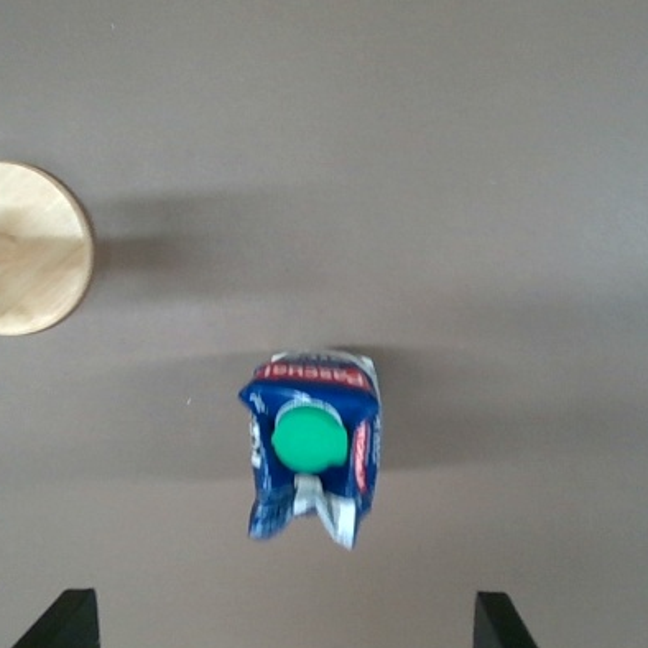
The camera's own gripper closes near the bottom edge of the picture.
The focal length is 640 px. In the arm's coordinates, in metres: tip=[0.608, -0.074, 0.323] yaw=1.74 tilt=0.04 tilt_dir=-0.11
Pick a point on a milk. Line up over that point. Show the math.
Milk: pixel (313, 446)
Where the gripper would land: (307, 486)
Error right in the picture ≈ 0.003 m
Error up in the picture ≈ 0.020 m
Picture right, in the arm's axes = (cos(yaw), sin(yaw)) = (cos(1.74), sin(1.74)) = (-0.168, 0.986)
Picture up, in the arm's axes = (-sin(yaw), cos(yaw)) = (-0.986, -0.168)
Move = error right * picture right + error up * picture up = 0.003 * (-0.168, 0.986) + 0.020 * (-0.986, -0.168) = (-0.020, 0.000) m
Target = tip + move = (0.608, -0.074) + (-0.020, 0.000) = (0.588, -0.074) m
Length of the move = sqrt((-0.020)^2 + 0.000^2) = 0.02000 m
Lined up before moving (within 0.02 m)? 0.02000 >= 0.02, so no
